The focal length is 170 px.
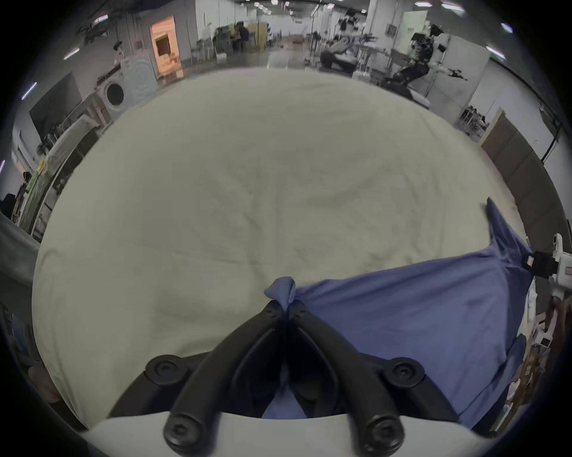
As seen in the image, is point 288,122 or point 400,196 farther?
point 288,122

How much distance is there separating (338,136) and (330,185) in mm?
109

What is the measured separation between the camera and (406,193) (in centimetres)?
17.5

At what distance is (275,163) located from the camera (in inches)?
7.31

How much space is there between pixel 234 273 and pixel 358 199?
0.462 feet

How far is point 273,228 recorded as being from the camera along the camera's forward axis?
5.81 inches

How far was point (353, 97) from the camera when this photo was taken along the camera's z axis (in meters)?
0.327

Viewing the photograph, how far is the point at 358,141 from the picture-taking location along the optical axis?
21.8 cm

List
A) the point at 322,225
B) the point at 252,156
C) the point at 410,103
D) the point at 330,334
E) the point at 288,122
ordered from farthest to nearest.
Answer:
the point at 410,103 > the point at 288,122 > the point at 252,156 > the point at 322,225 > the point at 330,334

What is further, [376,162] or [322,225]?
[376,162]

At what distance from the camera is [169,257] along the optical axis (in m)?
0.132

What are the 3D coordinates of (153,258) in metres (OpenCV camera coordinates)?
(-0.128, 0.028, 0.130)

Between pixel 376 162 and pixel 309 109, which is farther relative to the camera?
pixel 309 109

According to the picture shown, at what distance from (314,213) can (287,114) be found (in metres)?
0.210

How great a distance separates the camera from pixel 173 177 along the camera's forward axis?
0.586ft

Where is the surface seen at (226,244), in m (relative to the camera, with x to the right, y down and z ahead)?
(-0.051, 0.013, 0.139)

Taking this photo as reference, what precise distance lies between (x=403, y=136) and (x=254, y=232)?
337mm

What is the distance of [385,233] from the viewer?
0.486ft

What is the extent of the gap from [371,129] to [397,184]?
134mm

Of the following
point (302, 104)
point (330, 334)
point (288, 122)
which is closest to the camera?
point (330, 334)

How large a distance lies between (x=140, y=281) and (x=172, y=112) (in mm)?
414

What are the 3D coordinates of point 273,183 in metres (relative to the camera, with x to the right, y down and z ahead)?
(-0.013, -0.048, 0.171)

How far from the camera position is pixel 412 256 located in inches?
5.39
